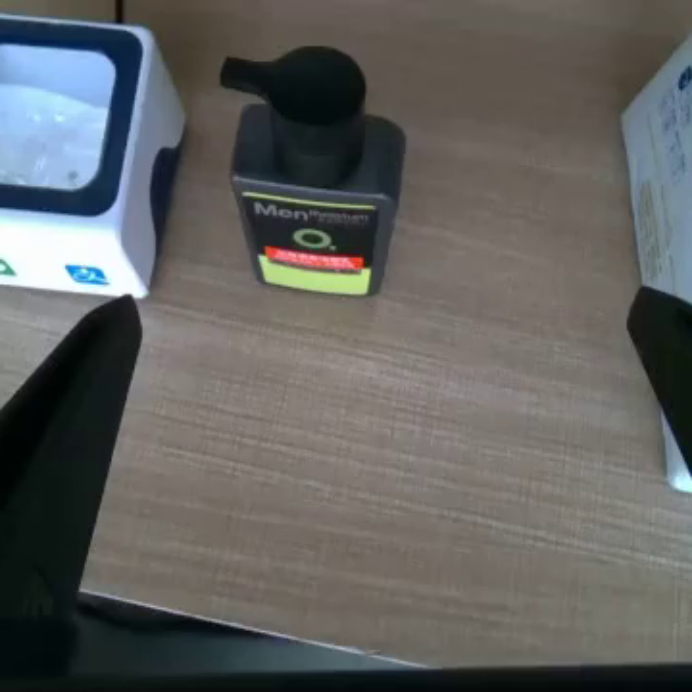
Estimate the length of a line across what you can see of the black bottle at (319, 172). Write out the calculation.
Actual size ≈ 6.4 cm
Endpoints: (232, 182), (402, 163)
Size in pixels = √((402 − 232)² + (182 − 163)²) = 171 px
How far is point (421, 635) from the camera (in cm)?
27.6
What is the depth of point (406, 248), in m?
0.327
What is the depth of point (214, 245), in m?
0.325
